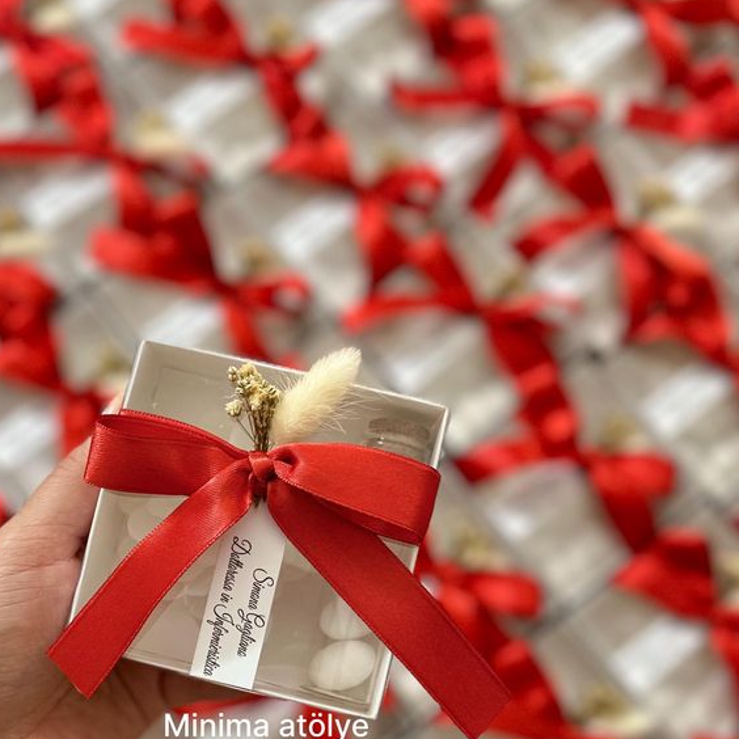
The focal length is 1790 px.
- Range to the white favor box at (299,592)?
1: 305mm
2: 133mm
3: 462mm
4: 201mm
- 3
- The surface at (17,312) or the white paper tag at (240,600): which one is farther away from the camera?
1: the white paper tag at (240,600)
2: the surface at (17,312)
- 2
- closer to camera: the surface at (641,370) or the red satin ribbon at (305,514)?
1: the red satin ribbon at (305,514)
2: the surface at (641,370)
- 1
- Does the camera see the beige dried floral sprig at (292,400) at a greater distance than the surface at (55,278)?
1: Yes
2: No
- 2
- Where along the depth axis is the surface at (630,110), counting from the camera?
1: 448mm
2: 306mm
3: 654mm
4: 210mm
- 3
